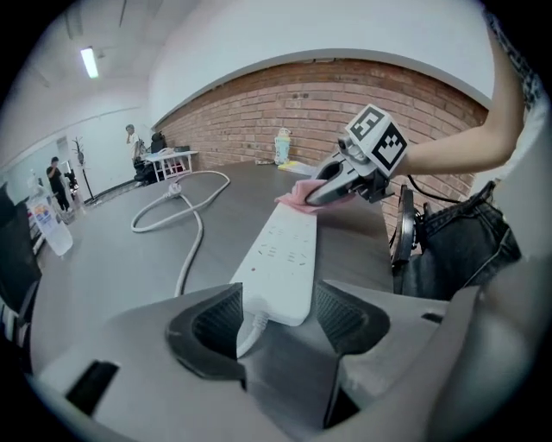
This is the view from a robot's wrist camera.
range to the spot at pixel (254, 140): 38.5 inches.
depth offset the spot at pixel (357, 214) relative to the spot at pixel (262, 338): 9.0 inches.
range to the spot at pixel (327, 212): 12.9 inches.
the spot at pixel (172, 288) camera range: 5.1 inches.
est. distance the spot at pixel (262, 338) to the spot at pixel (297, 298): 2.2 inches.
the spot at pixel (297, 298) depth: 4.6 inches.
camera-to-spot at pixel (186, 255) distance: 7.0 inches.
